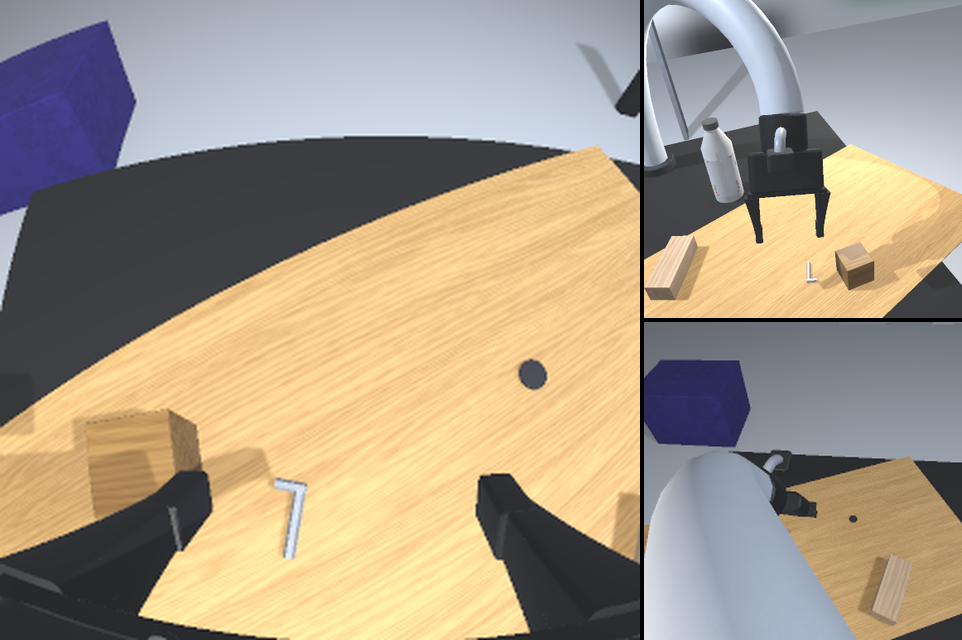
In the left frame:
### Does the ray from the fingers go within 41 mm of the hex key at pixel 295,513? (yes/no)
no

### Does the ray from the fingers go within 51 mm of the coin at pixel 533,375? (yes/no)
no

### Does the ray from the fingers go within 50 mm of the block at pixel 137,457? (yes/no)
no

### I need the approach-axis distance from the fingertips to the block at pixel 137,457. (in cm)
about 4.1 cm

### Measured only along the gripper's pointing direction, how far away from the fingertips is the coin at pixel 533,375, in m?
about 0.122 m

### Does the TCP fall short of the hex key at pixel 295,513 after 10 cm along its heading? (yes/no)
no

